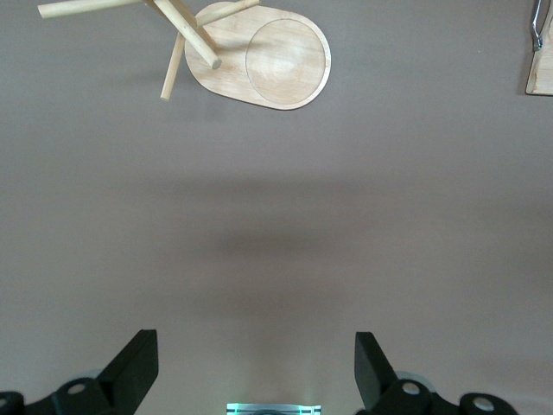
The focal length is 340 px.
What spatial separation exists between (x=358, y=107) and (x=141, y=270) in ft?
1.509

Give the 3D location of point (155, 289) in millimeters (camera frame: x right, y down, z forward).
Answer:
(-225, 141, 606)

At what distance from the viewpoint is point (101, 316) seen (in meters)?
0.621

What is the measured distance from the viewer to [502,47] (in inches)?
19.55

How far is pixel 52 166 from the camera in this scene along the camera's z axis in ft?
1.765

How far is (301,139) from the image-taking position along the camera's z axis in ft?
1.744

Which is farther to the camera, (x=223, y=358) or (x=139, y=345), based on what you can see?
(x=223, y=358)

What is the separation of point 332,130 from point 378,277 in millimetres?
275

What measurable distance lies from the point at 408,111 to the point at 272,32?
238 millimetres

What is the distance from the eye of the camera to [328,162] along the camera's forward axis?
1.781ft

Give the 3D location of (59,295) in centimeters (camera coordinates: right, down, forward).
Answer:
(-40.2, 15.3, 60.6)

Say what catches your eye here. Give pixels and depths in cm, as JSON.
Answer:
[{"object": "rack", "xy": [251, 52], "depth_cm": 48.6}]

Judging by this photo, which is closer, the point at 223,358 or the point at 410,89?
the point at 410,89

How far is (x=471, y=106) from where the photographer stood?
1.708 feet

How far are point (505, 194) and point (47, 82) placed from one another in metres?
0.754

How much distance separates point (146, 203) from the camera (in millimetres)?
558

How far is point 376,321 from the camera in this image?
2.073 ft

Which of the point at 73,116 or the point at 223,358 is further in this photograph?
the point at 223,358
